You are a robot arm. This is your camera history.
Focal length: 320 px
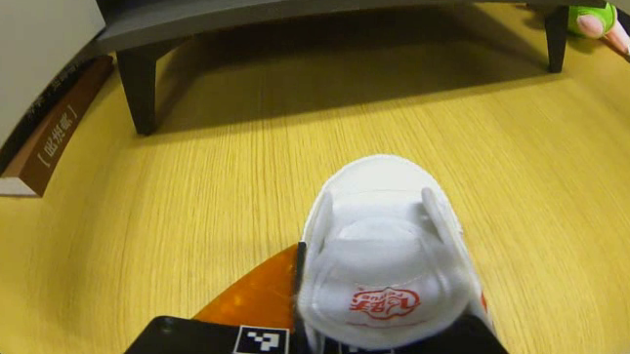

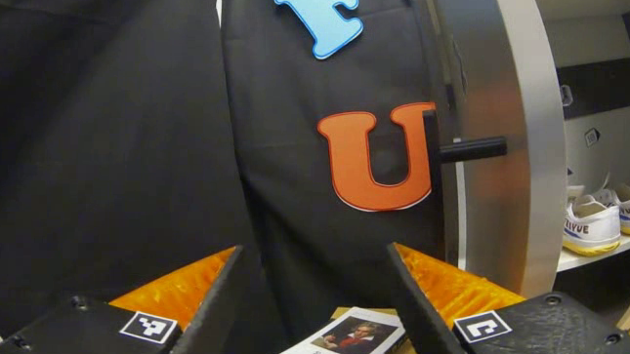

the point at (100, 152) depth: 54.4 cm.
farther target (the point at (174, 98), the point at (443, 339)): The point at (174, 98).
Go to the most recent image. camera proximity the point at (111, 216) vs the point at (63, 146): The point at (63, 146).
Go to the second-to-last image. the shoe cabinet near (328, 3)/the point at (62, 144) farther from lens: The point at (62, 144).
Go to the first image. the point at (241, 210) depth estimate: 22.7 cm.
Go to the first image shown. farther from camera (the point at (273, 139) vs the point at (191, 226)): The point at (273, 139).
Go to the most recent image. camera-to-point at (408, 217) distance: 85.1 cm.
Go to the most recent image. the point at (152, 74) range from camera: 63.8 cm.
